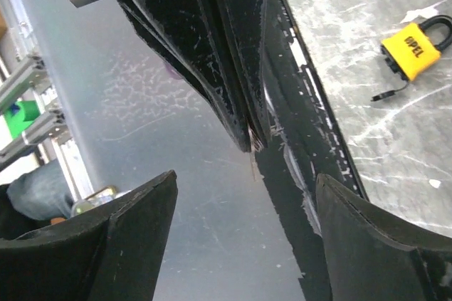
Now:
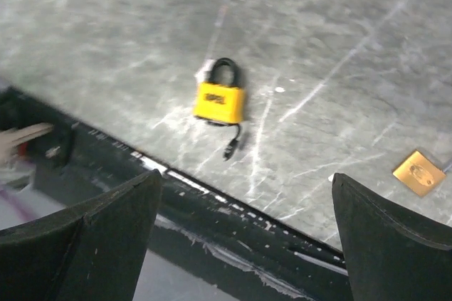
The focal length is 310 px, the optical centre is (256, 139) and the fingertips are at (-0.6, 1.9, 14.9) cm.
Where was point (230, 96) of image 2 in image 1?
[428, 55]
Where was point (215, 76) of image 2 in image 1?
[429, 27]
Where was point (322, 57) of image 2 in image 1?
out of view
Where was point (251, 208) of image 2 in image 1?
[346, 149]
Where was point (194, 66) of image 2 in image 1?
[414, 2]
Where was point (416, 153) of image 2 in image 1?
out of view
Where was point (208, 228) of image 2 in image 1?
[297, 134]
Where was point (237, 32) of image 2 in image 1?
out of view
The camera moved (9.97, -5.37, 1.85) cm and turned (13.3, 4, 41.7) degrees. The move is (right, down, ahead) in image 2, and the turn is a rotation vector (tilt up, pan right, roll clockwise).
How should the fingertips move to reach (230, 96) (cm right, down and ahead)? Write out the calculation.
Match in image 1: (428, 55)
Lens distortion: small
Without the rotation = (428, 55) rotated by (-13.3, -4, -41.7) degrees = (326, 48)
Shift in x = 326 - 230 = 96 px
Pixels from centre = 326 - 256 = 70 px
Depth = (focal length * move right - pixels from centre * move ahead) / shift = (310 * 9.97 - 70 * 1.85) / 96 = (3090.7 - 129.5) / 96 = 2961.2 / 96 = 30.8 cm
Right of the camera = (x - centre x) * depth / focal length = (230 - 256) * 30.8 / 310 = -2.6 cm
Down from the camera = (y - centre y) * depth / focal length = (96 - 139) * 30.8 / 310 = -4.3 cm
Offset = (right, down, depth) - fingertips = (-2.6, -4.3, 30.8) - (-0.6, 1.9, 14.9) = (-2.0, -6.2, 15.9) cm
Would closing now pinch that exact spot? no
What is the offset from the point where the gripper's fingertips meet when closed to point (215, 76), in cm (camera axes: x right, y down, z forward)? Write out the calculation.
Match in image 1: (429, 27)
Lens distortion: small
Without the rotation = (429, 27) rotated by (-13.3, -4, -41.7) degrees = (309, 31)
Shift in x = 309 - 215 = 94 px
Pixels from centre = 309 - 256 = 53 px
Depth = (focal length * move right - pixels from centre * move ahead) / shift = (310 * 9.97 - 53 * 1.85) / 94 = (3090.7 - 98.05) / 94 = 2992.65 / 94 = 31.8 cm
Right of the camera = (x - centre x) * depth / focal length = (215 - 256) * 31.8 / 310 = -4.2 cm
Down from the camera = (y - centre y) * depth / focal length = (76 - 139) * 31.8 / 310 = -6.5 cm
Offset = (right, down, depth) - fingertips = (-4.2, -6.5, 31.8) - (-0.6, 1.9, 14.9) = (-3.6, -8.4, 16.9) cm
Would closing now pinch that exact spot? no
